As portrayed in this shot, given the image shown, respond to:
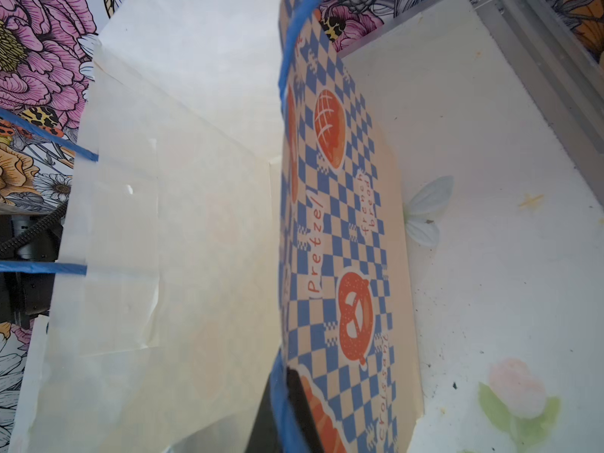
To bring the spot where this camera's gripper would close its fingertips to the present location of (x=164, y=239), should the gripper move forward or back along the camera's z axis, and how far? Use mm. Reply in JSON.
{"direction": "forward", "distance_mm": 127}

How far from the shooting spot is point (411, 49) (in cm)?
40.9

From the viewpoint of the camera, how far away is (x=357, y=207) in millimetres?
176

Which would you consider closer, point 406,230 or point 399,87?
point 406,230

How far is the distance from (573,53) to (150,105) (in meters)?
0.496

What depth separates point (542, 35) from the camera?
36.6cm

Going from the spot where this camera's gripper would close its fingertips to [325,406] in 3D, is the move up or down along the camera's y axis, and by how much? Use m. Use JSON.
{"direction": "down", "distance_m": 0.018}

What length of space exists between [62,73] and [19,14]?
3.14 inches

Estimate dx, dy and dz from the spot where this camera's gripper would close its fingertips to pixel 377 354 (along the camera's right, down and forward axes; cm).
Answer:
(5.7, 2.3, 7.5)

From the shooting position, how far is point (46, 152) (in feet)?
1.757

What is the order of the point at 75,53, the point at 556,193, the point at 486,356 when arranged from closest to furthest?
the point at 486,356, the point at 556,193, the point at 75,53

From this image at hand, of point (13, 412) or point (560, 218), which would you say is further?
point (13, 412)

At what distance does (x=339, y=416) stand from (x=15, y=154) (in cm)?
80.7

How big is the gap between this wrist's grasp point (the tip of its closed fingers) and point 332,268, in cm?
6.1

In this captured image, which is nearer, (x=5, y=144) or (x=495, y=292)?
(x=495, y=292)

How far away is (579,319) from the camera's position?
24.9cm

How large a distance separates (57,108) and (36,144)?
0.131 metres

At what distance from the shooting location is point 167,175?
0.732 feet

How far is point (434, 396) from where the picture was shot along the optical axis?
0.876ft

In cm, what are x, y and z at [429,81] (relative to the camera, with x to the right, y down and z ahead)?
(17.7, -18.9, 38.2)

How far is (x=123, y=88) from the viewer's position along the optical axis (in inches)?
7.38

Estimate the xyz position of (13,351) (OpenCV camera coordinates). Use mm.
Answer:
(-763, 307, 596)

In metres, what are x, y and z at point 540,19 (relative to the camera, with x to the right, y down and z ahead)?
(0.312, -0.256, 0.378)

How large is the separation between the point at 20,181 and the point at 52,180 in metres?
0.070

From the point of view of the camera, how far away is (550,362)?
9.68 inches

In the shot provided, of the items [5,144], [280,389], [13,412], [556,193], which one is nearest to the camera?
[280,389]

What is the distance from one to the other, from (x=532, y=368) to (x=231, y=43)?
36.3 cm
